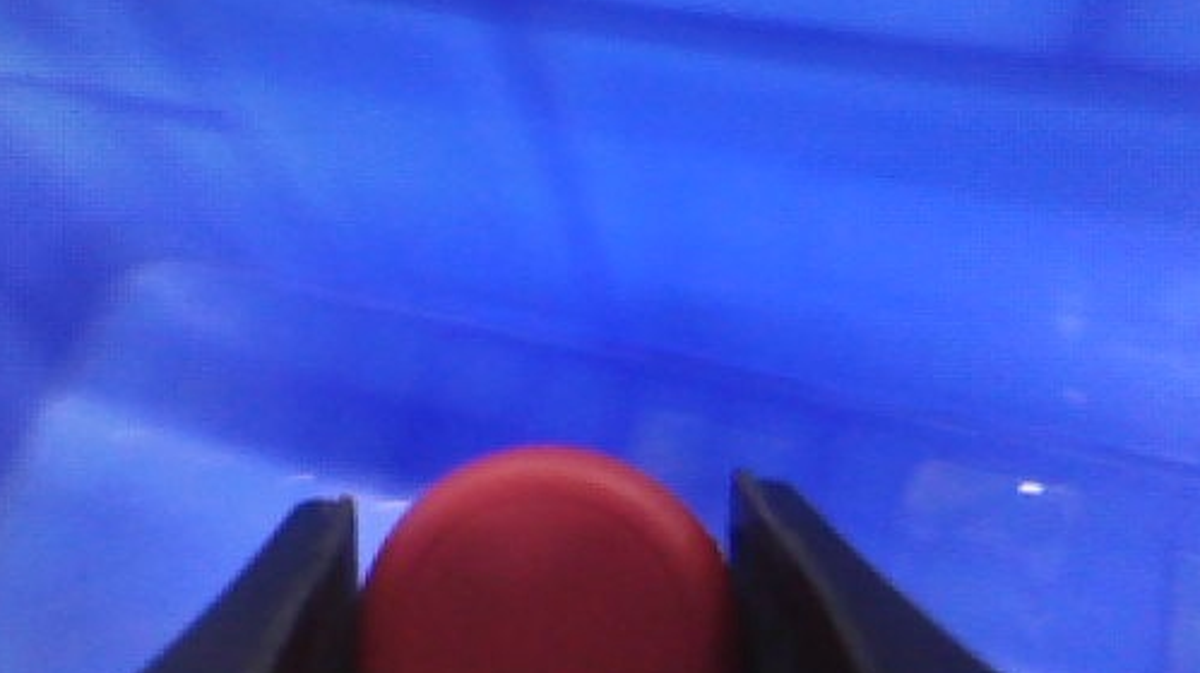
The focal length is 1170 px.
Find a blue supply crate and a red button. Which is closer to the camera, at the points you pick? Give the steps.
Blue supply crate: pixel (284, 109), depth ≈ 19.4 cm
Red button: pixel (547, 621), depth ≈ 10.1 cm
Compare the depths: 10.1 < 19.4
Closer: red button
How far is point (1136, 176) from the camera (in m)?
0.140
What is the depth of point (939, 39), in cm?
12.9
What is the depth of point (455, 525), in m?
0.105
